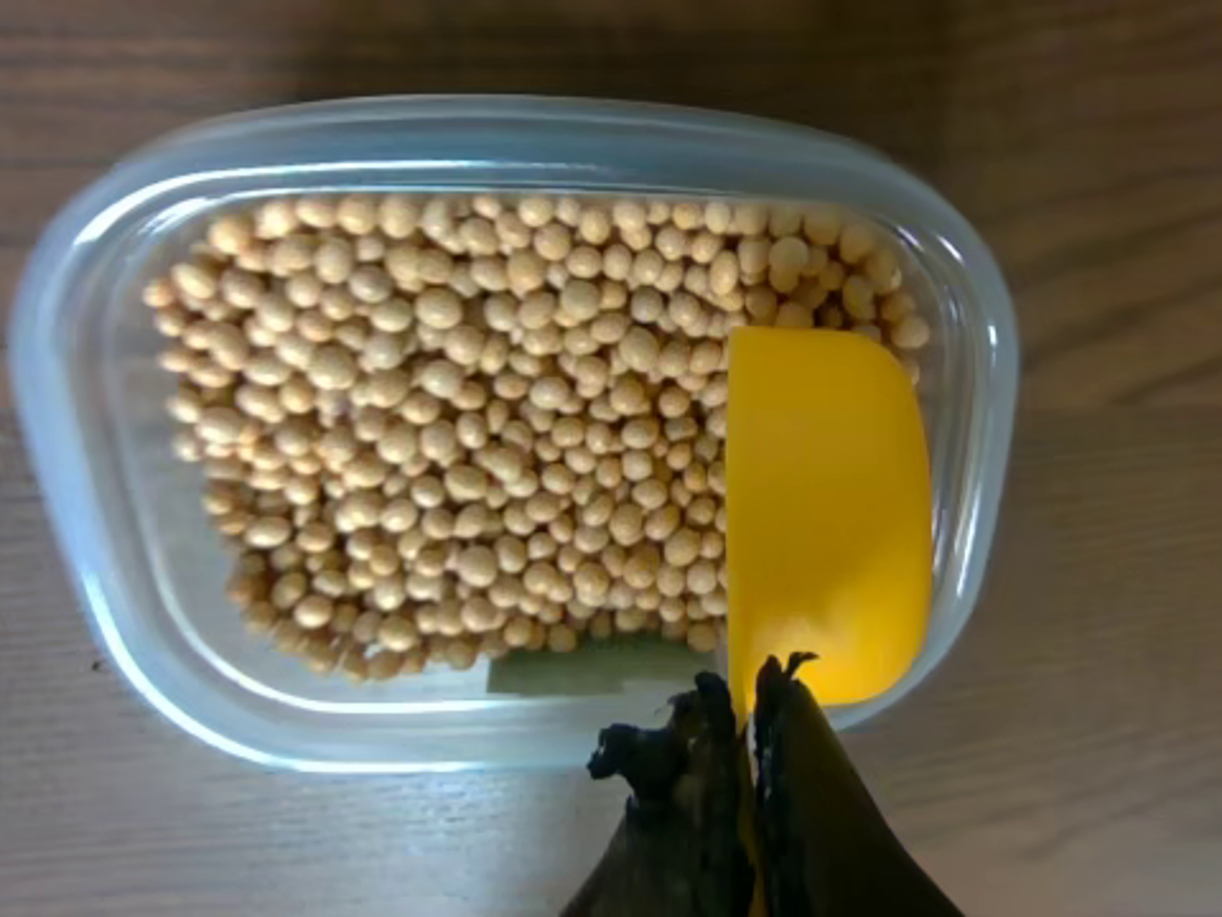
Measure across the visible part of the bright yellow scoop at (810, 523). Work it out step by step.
Actual span ≈ 2.9 cm
Edges: (725, 522), (929, 525)
Span in pixels = √((929 − 725)² + (525 − 522)²) = 204 px
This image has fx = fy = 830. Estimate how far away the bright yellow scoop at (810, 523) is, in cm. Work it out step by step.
Depth = focal length × actual span ÷ span in pixels = 830 × 2.9 ÷ 204 = 11.8 cm
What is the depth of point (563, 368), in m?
0.16
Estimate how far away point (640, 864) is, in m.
0.06
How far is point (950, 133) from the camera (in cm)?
19.8
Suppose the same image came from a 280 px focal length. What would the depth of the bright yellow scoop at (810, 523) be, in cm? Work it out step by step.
Depth = focal length × actual span ÷ span in pixels = 280 × 2.9 ÷ 204 = 4.0 cm
